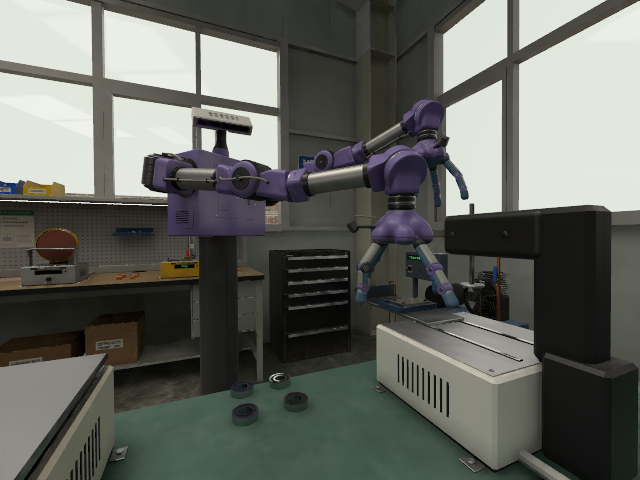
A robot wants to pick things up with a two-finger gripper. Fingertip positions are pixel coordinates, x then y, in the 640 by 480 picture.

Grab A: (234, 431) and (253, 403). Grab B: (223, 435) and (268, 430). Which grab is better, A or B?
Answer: A

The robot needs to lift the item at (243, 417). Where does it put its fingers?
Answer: [[224, 420], [265, 413]]

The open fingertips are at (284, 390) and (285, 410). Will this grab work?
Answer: No

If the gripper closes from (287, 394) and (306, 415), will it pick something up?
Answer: Yes

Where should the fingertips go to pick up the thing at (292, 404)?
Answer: [[277, 405], [314, 403]]

